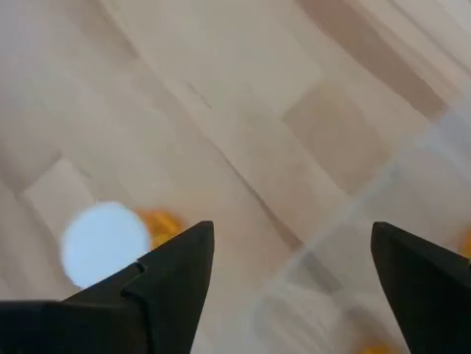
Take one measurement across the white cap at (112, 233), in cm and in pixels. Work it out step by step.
Physical span ≈ 4.6 cm
Opposite edges: (63, 263), (139, 218)
Apparent span = √((139 − 63)² + (263 − 218)²) = 88 px
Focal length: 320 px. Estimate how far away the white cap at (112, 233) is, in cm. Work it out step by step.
Distance from the camera = focal length × physical span ÷ apparent span = 320 × 4.6 ÷ 88 = 16.7 cm
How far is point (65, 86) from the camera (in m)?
0.245
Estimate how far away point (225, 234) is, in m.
0.224
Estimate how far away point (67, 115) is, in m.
0.242
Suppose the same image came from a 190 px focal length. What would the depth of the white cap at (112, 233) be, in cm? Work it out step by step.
Distance from the camera = focal length × physical span ÷ apparent span = 190 × 4.6 ÷ 88 = 9.9 cm
